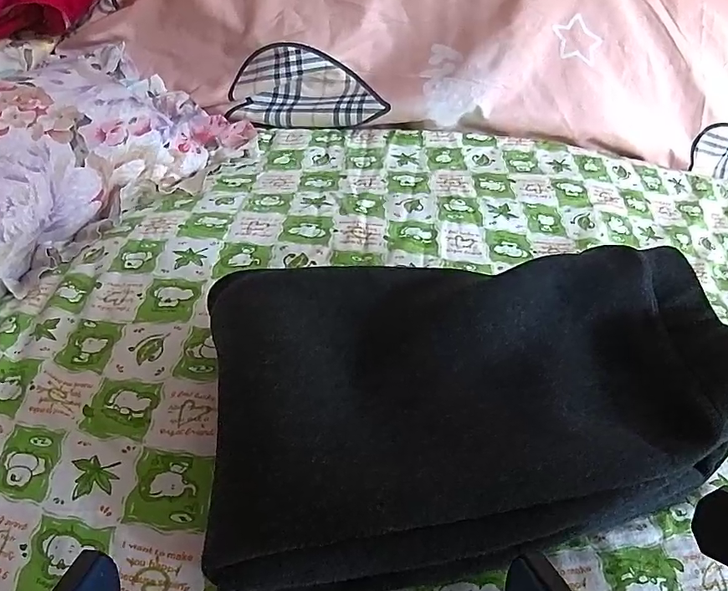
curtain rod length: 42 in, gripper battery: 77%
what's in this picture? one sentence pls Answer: A folded piece of black fabric sits on a green and white checkered sheet with cartoon animals and leaves, with pink bedding behind it and floral ruffled fabric to the left.
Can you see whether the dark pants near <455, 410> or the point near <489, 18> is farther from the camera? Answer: the point near <489, 18>
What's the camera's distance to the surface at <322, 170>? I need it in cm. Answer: about 50.7 cm
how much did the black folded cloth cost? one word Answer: Unknown
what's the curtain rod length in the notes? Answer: 42 in
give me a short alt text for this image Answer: A folded black garment lying on a green and white patterned bed sheet.
